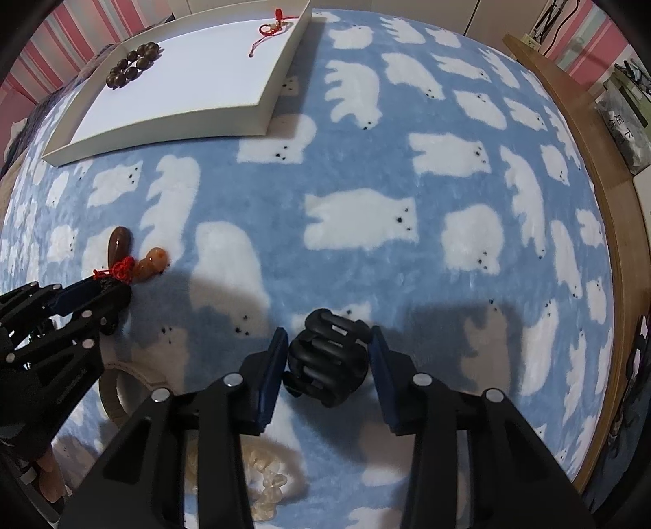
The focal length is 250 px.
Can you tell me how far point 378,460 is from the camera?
5.15 inches

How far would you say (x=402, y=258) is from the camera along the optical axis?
0.155 meters

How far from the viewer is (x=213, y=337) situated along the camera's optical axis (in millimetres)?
143

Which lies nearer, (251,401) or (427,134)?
(251,401)

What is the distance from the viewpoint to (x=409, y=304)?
15.0 cm

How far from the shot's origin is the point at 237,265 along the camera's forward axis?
0.498ft

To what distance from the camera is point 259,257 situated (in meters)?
0.153

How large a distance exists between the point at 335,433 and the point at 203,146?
0.758 ft

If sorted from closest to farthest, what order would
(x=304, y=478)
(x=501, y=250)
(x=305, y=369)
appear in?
(x=305, y=369) → (x=304, y=478) → (x=501, y=250)

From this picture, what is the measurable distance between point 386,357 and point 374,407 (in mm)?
72

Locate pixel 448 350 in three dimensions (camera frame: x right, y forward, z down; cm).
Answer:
(8.1, 14.5, 5.5)

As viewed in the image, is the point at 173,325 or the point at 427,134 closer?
the point at 173,325

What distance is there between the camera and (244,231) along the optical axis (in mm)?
156

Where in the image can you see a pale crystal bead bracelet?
(268, 479)

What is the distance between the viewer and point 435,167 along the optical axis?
0.168m

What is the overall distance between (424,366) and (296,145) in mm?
177

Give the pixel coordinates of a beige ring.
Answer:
[111,390]

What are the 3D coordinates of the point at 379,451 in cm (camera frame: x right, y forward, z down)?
(3.6, 13.2, 12.4)

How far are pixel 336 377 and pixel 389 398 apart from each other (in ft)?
0.106
